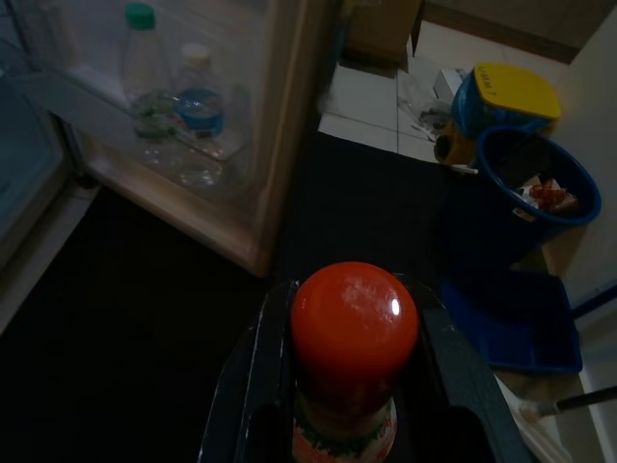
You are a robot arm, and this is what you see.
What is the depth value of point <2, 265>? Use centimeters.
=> Around 75.8 centimeters
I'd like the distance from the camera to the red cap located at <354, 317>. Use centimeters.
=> Around 7.3 centimeters
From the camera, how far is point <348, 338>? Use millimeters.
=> Around 71 millimeters
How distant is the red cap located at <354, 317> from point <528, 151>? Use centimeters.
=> Around 94.4 centimeters
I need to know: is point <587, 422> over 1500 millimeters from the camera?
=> No
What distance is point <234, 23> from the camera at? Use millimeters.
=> Around 382 millimeters
